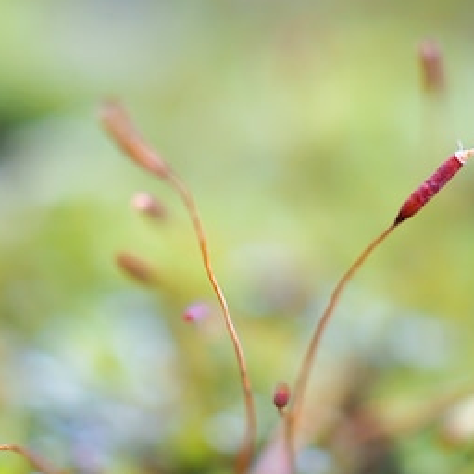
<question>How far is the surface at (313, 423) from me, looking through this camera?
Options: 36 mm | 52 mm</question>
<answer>52 mm</answer>
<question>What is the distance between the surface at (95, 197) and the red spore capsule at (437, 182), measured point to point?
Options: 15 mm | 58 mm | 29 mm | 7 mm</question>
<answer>29 mm</answer>
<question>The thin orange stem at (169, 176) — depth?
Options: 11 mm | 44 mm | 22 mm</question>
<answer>44 mm</answer>
